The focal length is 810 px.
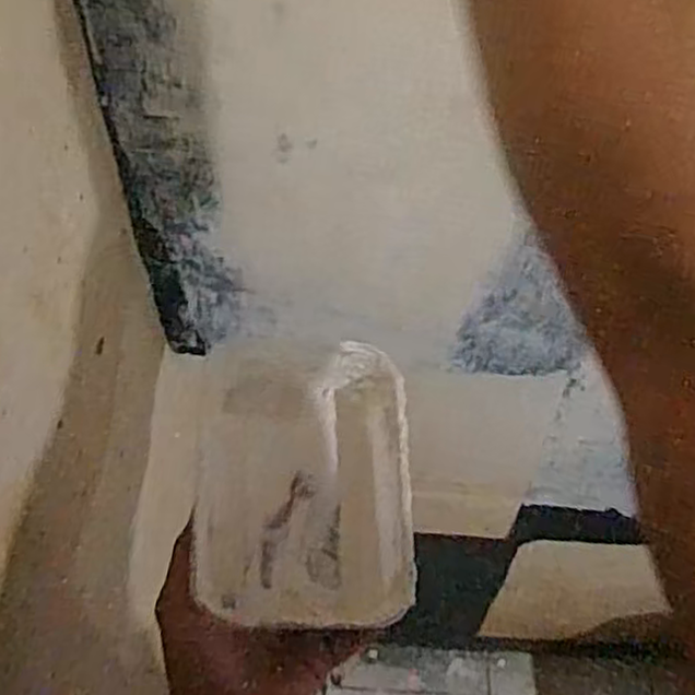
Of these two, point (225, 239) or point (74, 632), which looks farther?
point (225, 239)

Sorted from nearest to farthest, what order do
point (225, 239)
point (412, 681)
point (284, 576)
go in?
1. point (284, 576)
2. point (225, 239)
3. point (412, 681)

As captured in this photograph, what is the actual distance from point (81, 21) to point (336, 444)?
12.06 inches

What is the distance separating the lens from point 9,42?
1.375 feet

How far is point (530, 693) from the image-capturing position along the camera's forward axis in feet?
4.635

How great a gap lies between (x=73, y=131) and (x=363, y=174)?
20.4 cm

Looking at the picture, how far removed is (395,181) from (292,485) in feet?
0.795

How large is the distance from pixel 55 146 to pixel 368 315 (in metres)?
0.324

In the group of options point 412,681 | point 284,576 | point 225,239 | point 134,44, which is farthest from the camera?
point 412,681

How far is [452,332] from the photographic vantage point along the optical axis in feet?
2.454

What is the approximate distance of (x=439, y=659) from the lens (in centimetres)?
143.8

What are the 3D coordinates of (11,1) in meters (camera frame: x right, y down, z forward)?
(-0.173, -0.179, 0.418)

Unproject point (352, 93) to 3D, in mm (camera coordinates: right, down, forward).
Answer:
(3, -172, 545)

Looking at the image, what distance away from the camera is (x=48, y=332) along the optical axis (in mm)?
495

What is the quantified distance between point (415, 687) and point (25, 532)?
1.105 m

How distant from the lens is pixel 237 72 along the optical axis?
53.6cm

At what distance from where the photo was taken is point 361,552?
18.46 inches

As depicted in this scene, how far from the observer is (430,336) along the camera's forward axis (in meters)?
0.751

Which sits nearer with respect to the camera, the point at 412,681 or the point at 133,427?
the point at 133,427

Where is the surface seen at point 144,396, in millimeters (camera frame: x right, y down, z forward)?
(-178, 43, 713)

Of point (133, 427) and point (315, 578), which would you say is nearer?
point (315, 578)

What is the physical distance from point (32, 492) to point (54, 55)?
25.7 cm

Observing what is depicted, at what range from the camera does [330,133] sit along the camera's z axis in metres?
0.572
